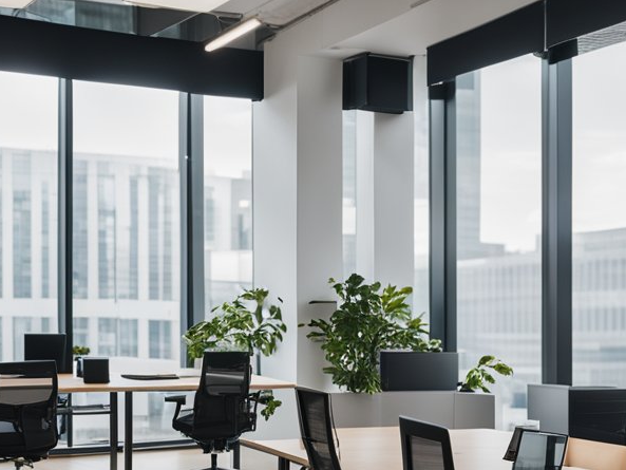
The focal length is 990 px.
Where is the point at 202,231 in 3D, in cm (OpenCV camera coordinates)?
(-114, -3, 1011)

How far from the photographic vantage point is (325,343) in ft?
29.0

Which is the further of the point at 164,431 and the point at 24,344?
the point at 164,431

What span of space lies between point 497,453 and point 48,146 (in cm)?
595

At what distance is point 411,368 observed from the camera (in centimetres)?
801

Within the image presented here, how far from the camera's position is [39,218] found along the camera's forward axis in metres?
9.30

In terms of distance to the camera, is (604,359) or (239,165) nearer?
(604,359)

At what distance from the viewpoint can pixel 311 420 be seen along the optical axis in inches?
192

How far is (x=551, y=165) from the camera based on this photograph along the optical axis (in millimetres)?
8241

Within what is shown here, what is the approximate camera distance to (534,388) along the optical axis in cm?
638

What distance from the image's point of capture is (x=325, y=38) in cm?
904

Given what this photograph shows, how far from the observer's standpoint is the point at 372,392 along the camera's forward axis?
8518mm

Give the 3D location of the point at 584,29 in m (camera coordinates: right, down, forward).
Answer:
(1.82, -1.38, 6.81)

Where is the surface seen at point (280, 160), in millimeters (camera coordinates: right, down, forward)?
(-322, -727, 9635)

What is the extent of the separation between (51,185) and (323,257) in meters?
2.70

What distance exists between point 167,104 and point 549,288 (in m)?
4.28

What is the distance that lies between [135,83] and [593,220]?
443 cm

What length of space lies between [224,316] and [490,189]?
2.77 meters

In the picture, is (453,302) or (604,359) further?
(453,302)

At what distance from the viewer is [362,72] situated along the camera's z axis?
933cm

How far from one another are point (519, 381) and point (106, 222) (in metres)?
4.20
